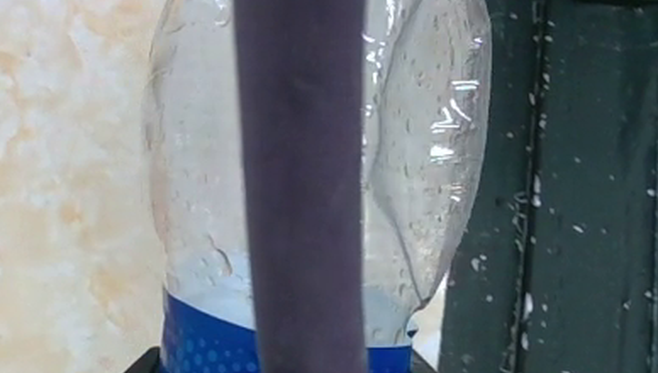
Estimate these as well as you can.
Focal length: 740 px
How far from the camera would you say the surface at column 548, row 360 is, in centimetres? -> It's about 36.4 centimetres away.
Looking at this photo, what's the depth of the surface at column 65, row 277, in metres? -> Its depth is about 0.382 metres.
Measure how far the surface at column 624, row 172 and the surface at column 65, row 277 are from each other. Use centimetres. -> Around 30.4 centimetres.
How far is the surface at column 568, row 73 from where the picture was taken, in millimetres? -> Estimated at 427 millimetres.
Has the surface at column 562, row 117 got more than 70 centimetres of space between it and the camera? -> No
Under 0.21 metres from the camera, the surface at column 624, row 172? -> No
